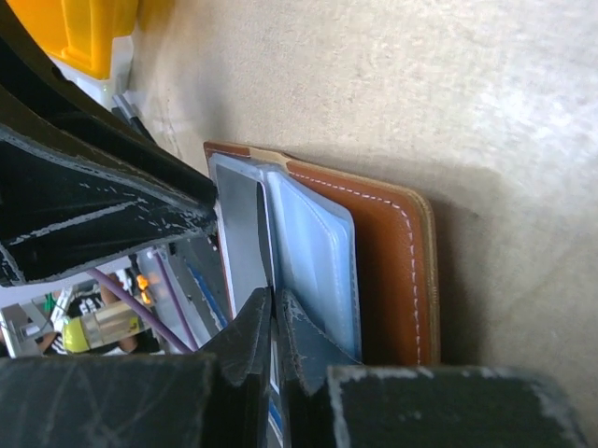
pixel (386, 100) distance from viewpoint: 4 inches
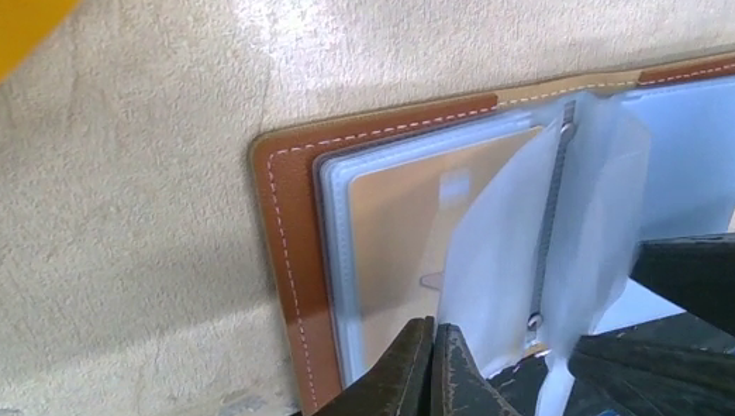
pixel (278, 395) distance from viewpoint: 7 inches
